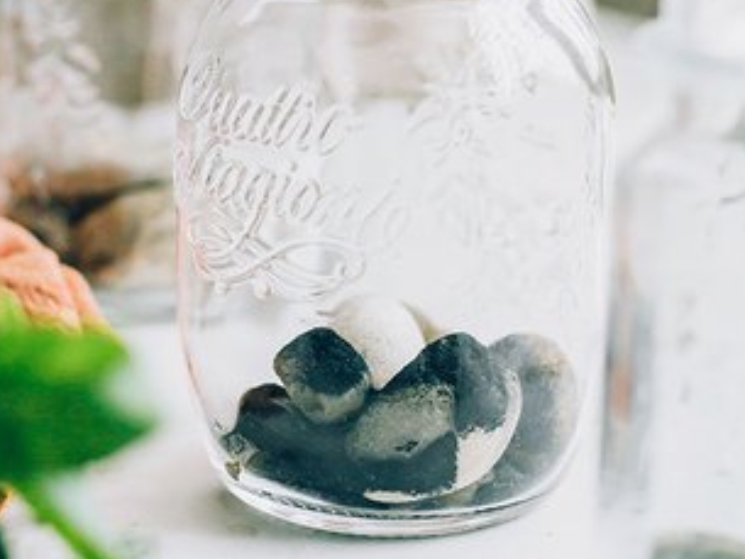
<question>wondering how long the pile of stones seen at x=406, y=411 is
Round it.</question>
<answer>Approximately 3 inches</answer>
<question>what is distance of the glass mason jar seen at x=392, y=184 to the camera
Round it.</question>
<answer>Approximately 26 inches</answer>
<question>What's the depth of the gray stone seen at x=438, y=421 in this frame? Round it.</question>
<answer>Approximately 25 inches</answer>
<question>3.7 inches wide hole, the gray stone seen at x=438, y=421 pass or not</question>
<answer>Yes</answer>
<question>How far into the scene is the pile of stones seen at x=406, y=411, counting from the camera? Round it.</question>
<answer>Approximately 25 inches</answer>
